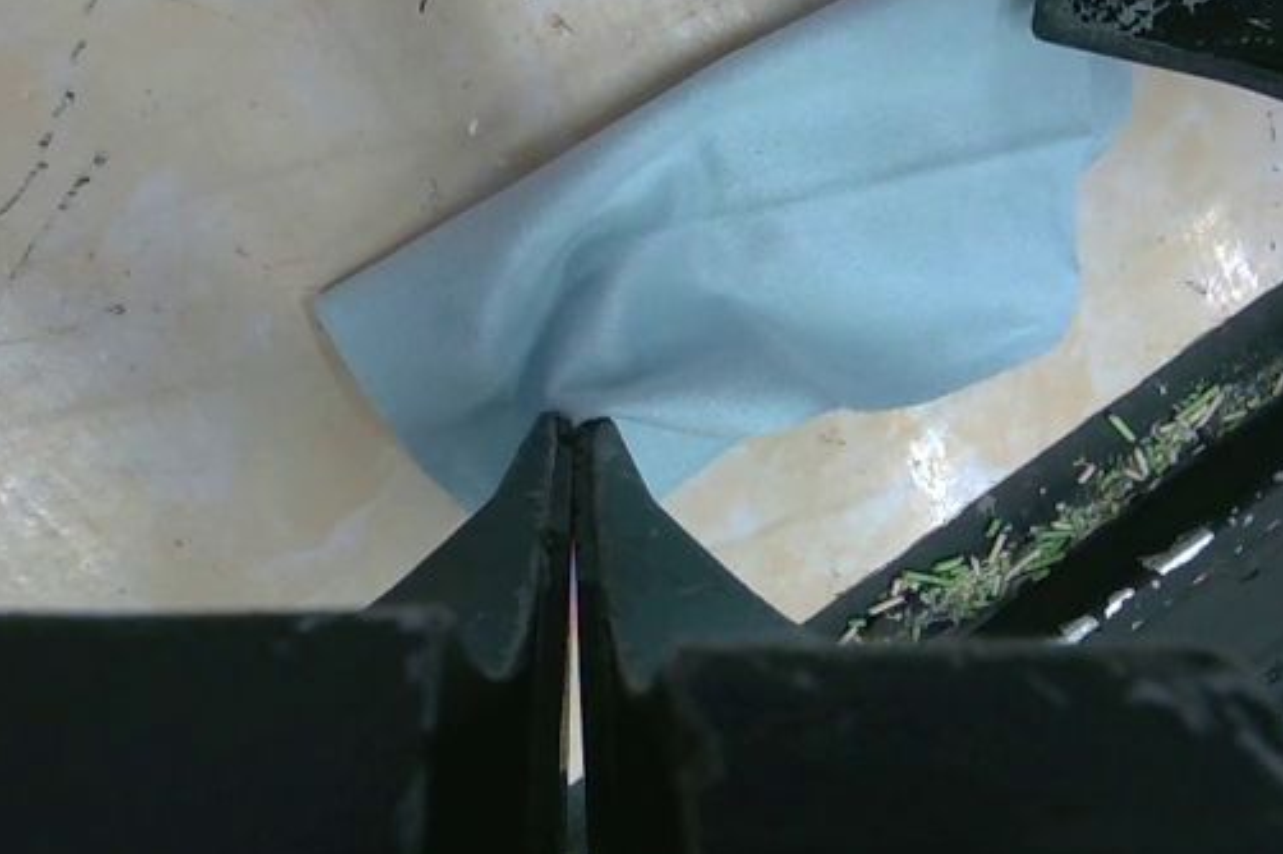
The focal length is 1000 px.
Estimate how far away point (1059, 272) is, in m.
0.178
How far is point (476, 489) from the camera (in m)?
0.161
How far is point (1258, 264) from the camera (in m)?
0.196
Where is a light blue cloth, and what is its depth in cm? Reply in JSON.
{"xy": [824, 226], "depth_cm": 16.2}
